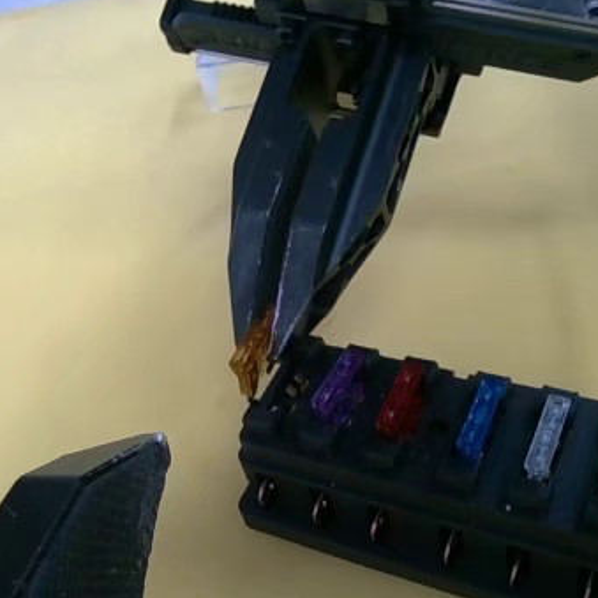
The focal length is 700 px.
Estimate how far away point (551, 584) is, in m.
0.155
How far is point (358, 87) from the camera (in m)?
0.167
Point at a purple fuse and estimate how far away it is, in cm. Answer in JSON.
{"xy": [339, 394], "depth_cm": 16.5}
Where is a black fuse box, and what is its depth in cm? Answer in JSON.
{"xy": [554, 551], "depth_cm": 14.6}
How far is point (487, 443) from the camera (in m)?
0.156
